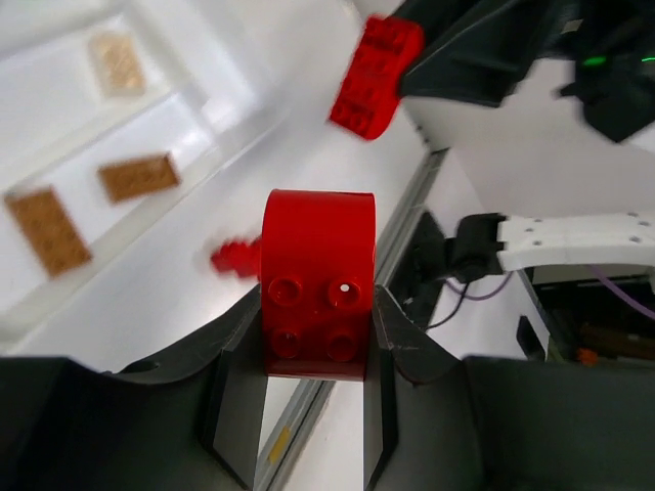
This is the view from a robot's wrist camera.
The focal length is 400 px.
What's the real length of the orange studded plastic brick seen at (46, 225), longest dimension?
6.2 cm.

